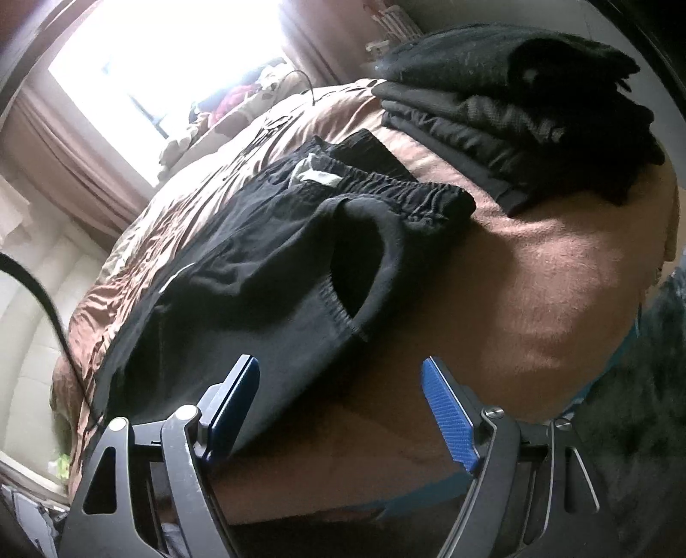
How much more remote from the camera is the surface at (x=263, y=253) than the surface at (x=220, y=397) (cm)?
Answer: Approximately 17.9 centimeters
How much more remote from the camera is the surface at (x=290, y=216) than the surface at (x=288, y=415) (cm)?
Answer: Approximately 10.8 centimeters
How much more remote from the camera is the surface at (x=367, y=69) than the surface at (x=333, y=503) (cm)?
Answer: Approximately 96.2 centimeters
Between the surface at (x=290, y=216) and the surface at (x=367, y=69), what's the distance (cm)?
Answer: Approximately 141.6 centimeters
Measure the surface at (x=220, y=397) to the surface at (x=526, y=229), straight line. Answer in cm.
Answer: Approximately 19.6 centimeters
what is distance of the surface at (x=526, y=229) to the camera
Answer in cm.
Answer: Approximately 14.7 centimeters
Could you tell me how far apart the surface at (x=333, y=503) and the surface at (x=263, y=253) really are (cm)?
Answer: Approximately 22.5 centimeters
